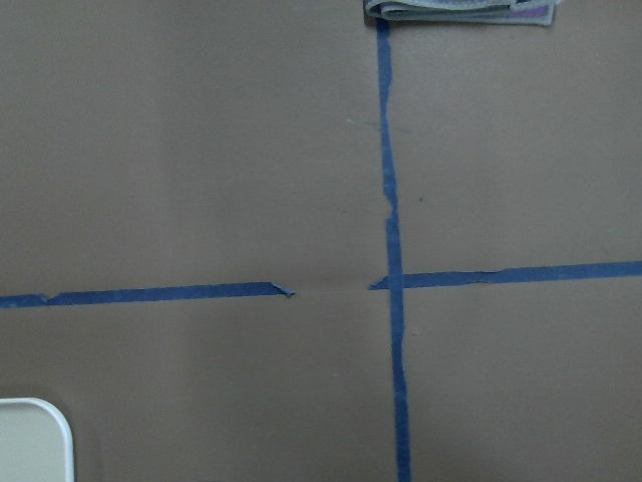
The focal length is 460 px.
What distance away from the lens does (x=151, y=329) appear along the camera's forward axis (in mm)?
350

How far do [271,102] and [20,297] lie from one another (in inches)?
9.74

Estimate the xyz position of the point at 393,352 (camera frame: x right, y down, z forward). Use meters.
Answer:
(0.051, 0.081, 0.331)

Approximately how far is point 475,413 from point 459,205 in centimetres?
14.6

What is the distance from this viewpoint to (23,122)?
36.7cm

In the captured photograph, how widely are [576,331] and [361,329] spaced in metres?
0.147

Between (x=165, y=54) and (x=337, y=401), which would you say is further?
(x=165, y=54)

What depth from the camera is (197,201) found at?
1.147 ft

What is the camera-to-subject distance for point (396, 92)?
0.336 m

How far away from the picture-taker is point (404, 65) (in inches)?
13.24

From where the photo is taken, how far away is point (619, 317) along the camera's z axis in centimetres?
31.5

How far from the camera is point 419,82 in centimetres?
33.5

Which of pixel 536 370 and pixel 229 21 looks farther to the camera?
pixel 229 21

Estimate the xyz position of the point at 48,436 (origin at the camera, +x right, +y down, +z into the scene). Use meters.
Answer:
(-0.209, 0.150, 0.352)

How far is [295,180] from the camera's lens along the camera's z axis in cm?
34.2

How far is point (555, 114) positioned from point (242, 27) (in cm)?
23.6

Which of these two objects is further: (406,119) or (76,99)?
(76,99)

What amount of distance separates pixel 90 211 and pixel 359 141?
0.213 m

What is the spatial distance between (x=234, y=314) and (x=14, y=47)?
10.97 inches

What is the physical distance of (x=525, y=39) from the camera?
1.076 feet

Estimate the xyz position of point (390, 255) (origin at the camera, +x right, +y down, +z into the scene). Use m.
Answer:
(0.049, 0.012, 0.333)
